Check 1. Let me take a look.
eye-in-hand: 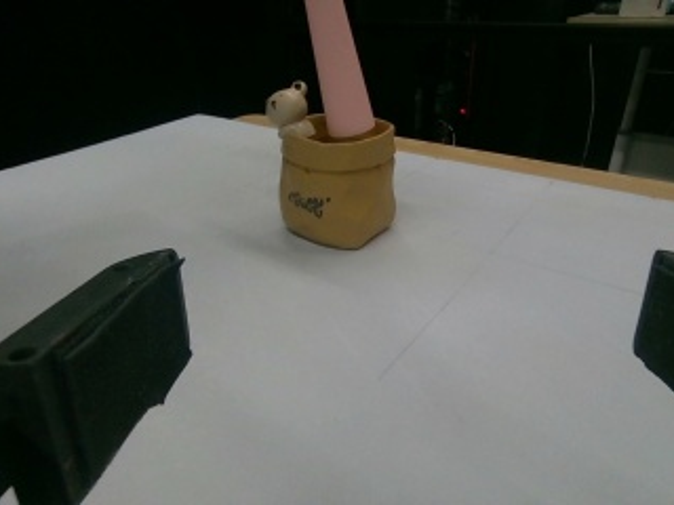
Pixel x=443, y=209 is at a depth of 366 millimetres.
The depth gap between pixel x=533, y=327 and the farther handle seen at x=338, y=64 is 50 millimetres.
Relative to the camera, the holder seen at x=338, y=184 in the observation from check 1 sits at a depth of 296 millimetres.
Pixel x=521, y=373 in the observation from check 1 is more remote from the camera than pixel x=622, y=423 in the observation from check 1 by 29 millimetres.
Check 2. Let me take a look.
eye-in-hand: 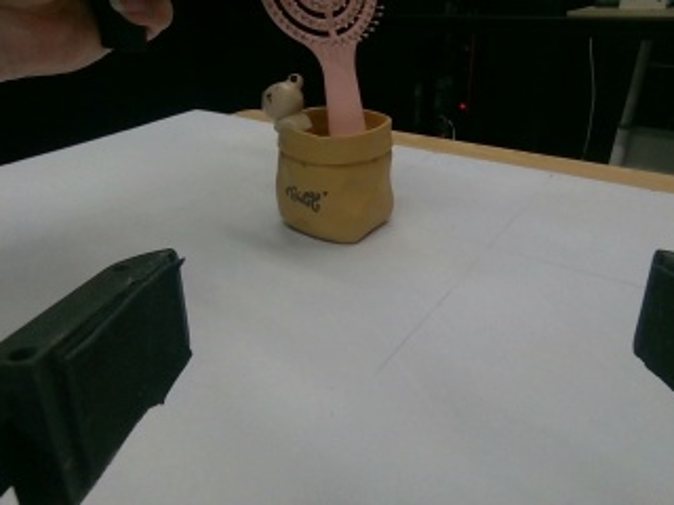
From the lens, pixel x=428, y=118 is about 1902 millimetres away.
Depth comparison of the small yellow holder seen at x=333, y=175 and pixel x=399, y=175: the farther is pixel x=399, y=175.
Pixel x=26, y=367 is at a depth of 59 millimetres.
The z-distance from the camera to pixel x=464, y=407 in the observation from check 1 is 196 millimetres.
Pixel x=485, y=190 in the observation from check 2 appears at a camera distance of 378 millimetres.
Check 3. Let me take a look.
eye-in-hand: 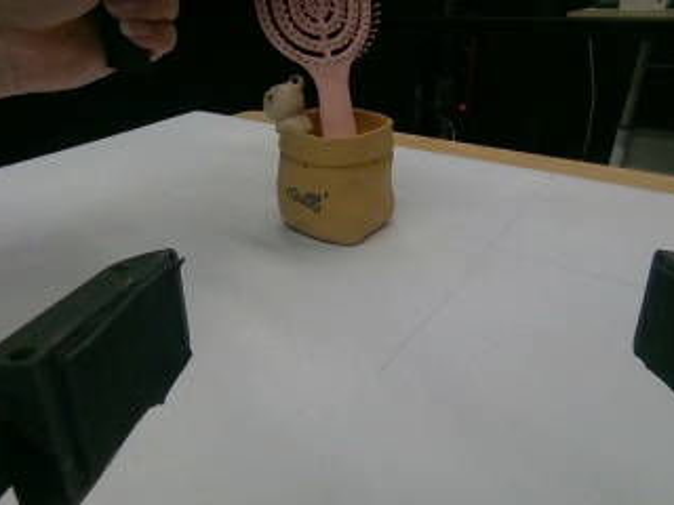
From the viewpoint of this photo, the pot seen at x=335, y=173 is 292 millimetres away.
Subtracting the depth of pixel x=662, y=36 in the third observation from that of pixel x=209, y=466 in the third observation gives -675 millimetres.
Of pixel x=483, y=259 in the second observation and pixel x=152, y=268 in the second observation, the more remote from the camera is pixel x=483, y=259 in the second observation.
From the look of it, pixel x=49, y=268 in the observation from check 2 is 322 millimetres from the camera.
